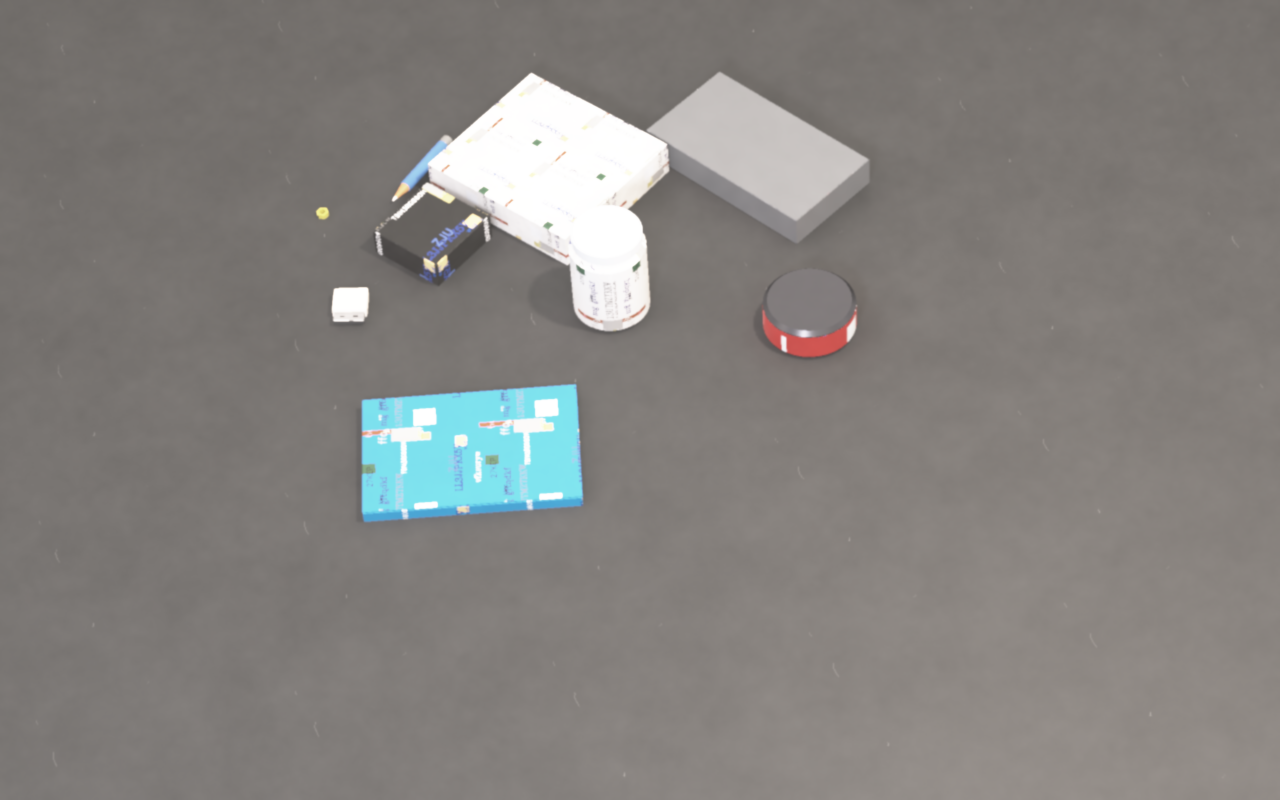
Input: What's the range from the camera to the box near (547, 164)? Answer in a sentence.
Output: The estimated depth of the box near (547, 164) from the camera is 3.19 meters.
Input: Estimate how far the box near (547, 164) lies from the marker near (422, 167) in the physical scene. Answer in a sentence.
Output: The vector from the marker near (422, 167) to the box near (547, 164) has a length of 0.13 meters.
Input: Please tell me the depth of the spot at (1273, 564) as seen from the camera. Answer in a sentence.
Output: The depth of the spot at (1273, 564) is 2.88 meters.
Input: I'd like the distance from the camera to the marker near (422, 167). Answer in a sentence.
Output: Relative to the camera, the marker near (422, 167) sits at a depth of 3.23 meters.
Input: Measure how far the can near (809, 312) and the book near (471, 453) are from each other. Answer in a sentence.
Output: The direct distance between the can near (809, 312) and the book near (471, 453) works out to 0.33 meters.
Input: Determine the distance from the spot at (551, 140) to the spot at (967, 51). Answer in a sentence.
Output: The segment joining the spot at (551, 140) and the spot at (967, 51) has a length of 0.43 meters.
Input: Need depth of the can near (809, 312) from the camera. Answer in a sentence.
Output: The image puts the can near (809, 312) at a depth of 3.05 meters.
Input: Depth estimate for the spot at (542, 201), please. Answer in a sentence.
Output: Looking through the camera, the spot at (542, 201) is about 3.15 meters away.
